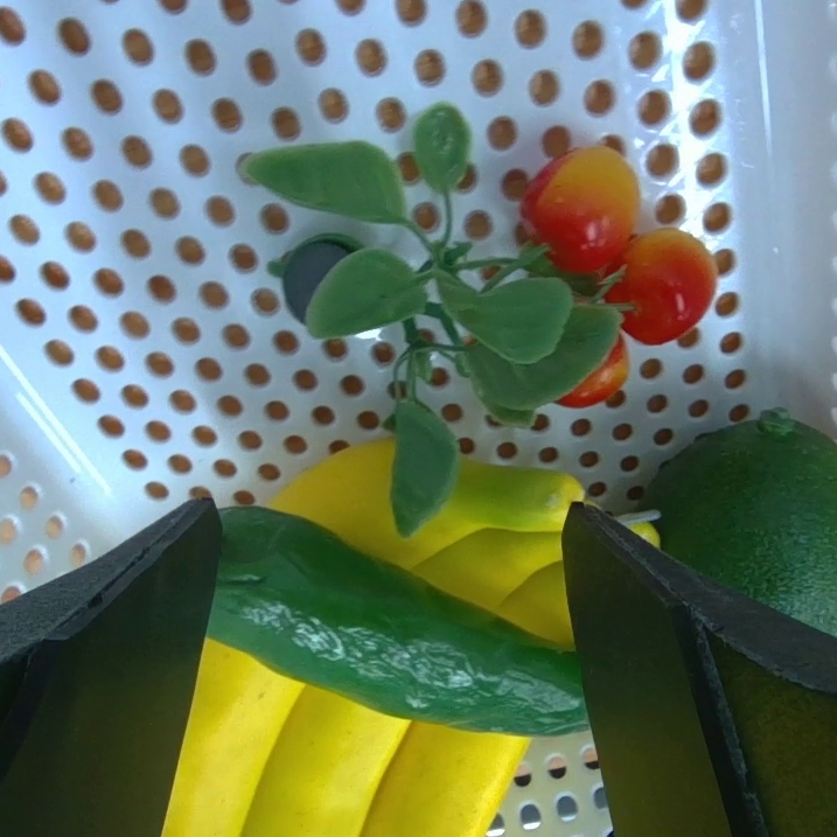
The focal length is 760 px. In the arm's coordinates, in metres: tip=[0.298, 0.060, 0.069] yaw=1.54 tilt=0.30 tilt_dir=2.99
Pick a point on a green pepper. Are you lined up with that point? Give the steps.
Green pepper: at (376, 636)
Going straight down, the gripper lands at: (387, 398)
Offset right in the image: about -0.003 m
Offset up in the image: about -0.023 m
Image right, in the arm's axes = (cos(yaw), sin(yaw)) = (cos(1.54), sin(1.54)) = (0.031, 1.000)
Image up, in the arm's axes = (-sin(yaw), cos(yaw)) = (-1.000, 0.031)
Move = offset right * image right + offset up * image up = -0.003 * (0.031, 1.000) + (-0.023) * (-1.000, 0.031) = (0.023, -0.004) m
Target = tip + move = (0.298, 0.060) + (0.023, -0.004) = (0.321, 0.056) m
Length of the move = sqrt(0.023^2 + (-0.004)^2) = 0.023 m
Lined up (within 0.02 m)? 0.023 >= 0.02, so no
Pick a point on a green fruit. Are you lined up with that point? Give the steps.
Green fruit: at (778, 531)
Going straight down, the gripper lands at: (387, 398)
Offset right in the image: about 0.091 m
Offset up in the image: about -0.018 m
Image right, in the arm's axes = (cos(yaw), sin(yaw)) = (cos(1.54), sin(1.54)) = (0.031, 1.000)
Image up, in the arm's axes = (-sin(yaw), cos(yaw)) = (-1.000, 0.031)
Move = offset right * image right + offset up * image up = 0.091 * (0.031, 1.000) + (-0.018) * (-1.000, 0.031) = (0.021, 0.090) m
Target = tip + move = (0.298, 0.060) + (0.021, 0.090) = (0.319, 0.150) m
Length of the move = sqrt(0.021^2 + 0.090^2) = 0.092 m
Lined up (within 0.02 m)? 0.092 >= 0.02, so no
